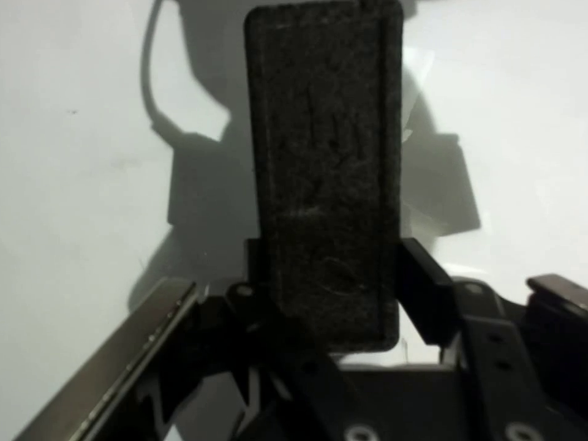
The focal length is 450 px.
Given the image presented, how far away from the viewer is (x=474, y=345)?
98mm

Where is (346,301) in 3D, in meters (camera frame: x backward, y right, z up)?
(-0.163, 0.019, -0.029)

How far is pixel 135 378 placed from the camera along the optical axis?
87 mm

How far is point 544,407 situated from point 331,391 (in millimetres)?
36

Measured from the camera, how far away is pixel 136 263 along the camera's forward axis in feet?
0.72

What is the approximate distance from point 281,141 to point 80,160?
0.14m

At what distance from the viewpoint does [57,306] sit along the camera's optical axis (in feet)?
0.70

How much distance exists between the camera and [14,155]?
0.24m

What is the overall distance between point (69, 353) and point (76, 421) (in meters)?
0.15

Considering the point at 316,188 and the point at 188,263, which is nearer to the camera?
the point at 316,188

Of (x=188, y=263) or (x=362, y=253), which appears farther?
(x=188, y=263)

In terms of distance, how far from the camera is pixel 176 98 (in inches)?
9.98

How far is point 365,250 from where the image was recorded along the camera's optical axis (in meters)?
0.16

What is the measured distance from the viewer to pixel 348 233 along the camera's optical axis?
158 mm

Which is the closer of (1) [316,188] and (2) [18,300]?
(1) [316,188]

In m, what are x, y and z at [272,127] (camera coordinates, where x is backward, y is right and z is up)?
(-0.151, -0.007, 0.031)

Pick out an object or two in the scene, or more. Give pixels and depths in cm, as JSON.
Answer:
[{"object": "duster", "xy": [326, 135], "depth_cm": 15.2}]

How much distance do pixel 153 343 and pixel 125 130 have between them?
18.1 cm
